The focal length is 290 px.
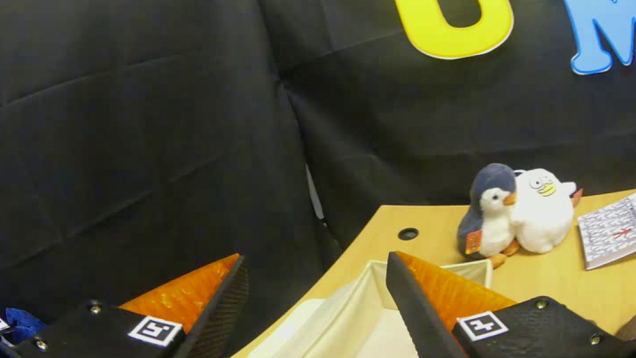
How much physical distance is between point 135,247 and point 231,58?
2.165 ft

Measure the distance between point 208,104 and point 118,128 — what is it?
26.4 cm

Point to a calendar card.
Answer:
(627, 227)

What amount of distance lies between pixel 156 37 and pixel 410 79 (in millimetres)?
685

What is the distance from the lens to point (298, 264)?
1038 millimetres

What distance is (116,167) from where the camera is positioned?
569mm

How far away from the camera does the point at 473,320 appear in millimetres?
76

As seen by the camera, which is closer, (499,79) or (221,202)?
(499,79)

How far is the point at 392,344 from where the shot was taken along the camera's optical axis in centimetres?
38.8

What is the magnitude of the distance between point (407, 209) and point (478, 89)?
0.448m

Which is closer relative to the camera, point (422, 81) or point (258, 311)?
point (422, 81)

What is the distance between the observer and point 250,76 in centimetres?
81.4

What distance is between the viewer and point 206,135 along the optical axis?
2.426 feet

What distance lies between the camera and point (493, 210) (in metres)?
0.474

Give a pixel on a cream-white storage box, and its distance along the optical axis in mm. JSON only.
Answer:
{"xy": [352, 346], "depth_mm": 372}

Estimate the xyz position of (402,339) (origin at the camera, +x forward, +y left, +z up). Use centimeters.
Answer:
(39.0, -13.4, -30.4)

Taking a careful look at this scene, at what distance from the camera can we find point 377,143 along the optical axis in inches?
33.88

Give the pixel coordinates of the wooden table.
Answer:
(565,298)

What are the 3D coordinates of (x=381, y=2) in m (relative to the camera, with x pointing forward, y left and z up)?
(0.610, -0.169, 0.520)

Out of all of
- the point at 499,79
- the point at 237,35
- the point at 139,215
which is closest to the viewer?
the point at 499,79
